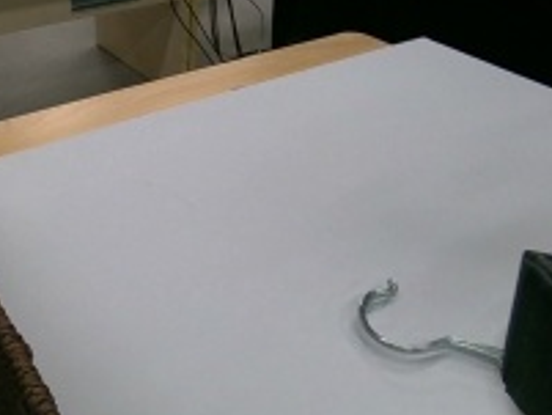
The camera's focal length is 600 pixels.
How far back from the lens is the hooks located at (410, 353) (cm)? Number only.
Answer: 34.1
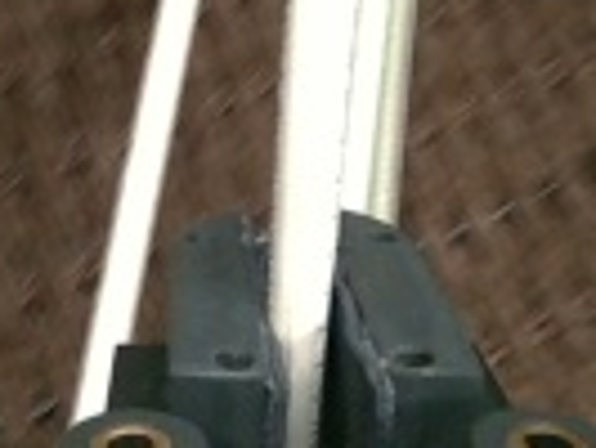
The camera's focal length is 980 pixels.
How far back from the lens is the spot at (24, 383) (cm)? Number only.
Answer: 19.7
